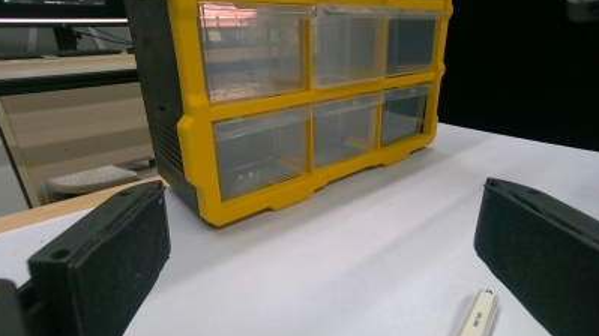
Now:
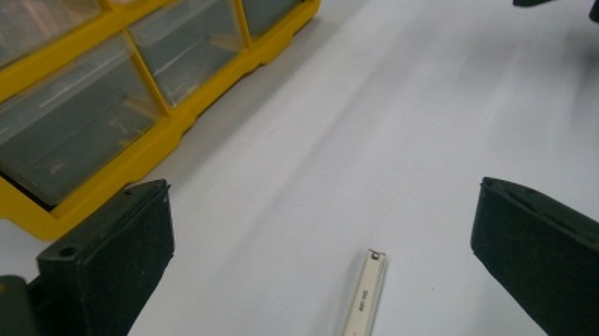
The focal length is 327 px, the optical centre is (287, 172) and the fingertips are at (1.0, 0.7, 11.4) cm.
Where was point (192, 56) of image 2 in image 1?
[329, 148]
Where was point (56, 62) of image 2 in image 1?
[271, 106]
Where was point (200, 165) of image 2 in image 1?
[326, 211]
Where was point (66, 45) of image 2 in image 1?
[280, 100]
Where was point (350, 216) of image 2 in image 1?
[460, 269]
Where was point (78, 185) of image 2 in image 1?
[239, 195]
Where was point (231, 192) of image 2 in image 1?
[352, 232]
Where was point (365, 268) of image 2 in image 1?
[478, 298]
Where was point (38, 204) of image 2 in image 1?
[220, 193]
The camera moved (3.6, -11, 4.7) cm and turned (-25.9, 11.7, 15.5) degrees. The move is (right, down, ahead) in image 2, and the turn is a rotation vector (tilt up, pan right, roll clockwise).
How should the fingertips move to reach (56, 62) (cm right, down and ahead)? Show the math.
Match in image 1: (271, 106)
Lens distortion: small
Without the rotation = (271, 106) rotated by (25.9, -11.7, -15.5) degrees = (144, -63)
Disparity in y = -63 - 62 = -125 px
Pixels from centre = -63 - 172 = -235 px
Depth = (focal length · move down - pixels from centre · move ahead) / disparity = (327 · (-11) - (-235) · 4.7) / (-125) = (-3597 - (-1104.5)) / (-125) = -2492.5 / (-125) = 19.9 cm
Right of the camera ≈ -14.2 cm
Down from the camera ≈ -6.8 cm
From the fingertips = (right, down, depth) - fingertips = (-14.2, -6.8, 19.9) - (1.0, 0.7, 11.4) = (-15.2, -7.5, 8.5) cm
Is that point where the fingertips would close? no
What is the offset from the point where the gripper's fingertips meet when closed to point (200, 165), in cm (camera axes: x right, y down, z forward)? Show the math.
Match in image 1: (326, 211)
Lens distortion: small
Without the rotation = (326, 211) rotated by (25.9, -11.7, -15.5) degrees = (247, 57)
Disparity in y = 57 - 165 = -108 px
Pixels from centre = 57 - 172 = -115 px
Depth = (focal length · move down - pixels from centre · move ahead) / disparity = (327 · (-11) - (-115) · 4.7) / (-108) = (-3597 - (-540.5)) / (-108) = -3056.5 / (-108) = 28.3 cm
Right of the camera = (x - centre x) · depth / focal length = (200 - 287) · 28.3 / 327 = -7.5 cm
Down from the camera = (y - centre y) · depth / focal length = (165 - 172) · 28.3 / 327 = -0.6 cm
From the fingertips = (right, down, depth) - fingertips = (-7.5, -0.6, 28.3) - (1.0, 0.7, 11.4) = (-8.5, -1.3, 16.9) cm
Is that point where the fingertips would close? no
